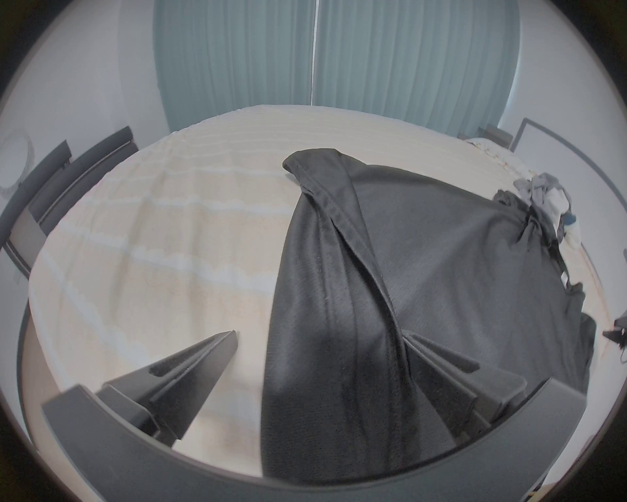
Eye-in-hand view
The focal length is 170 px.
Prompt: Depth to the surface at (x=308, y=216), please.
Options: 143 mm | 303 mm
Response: 143 mm

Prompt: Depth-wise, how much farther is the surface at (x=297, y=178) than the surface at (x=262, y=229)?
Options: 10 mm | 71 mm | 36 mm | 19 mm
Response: 36 mm

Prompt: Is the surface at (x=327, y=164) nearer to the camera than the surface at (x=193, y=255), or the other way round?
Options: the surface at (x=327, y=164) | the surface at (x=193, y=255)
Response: the surface at (x=193, y=255)

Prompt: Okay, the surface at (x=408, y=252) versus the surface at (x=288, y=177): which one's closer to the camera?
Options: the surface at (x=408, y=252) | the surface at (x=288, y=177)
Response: the surface at (x=408, y=252)

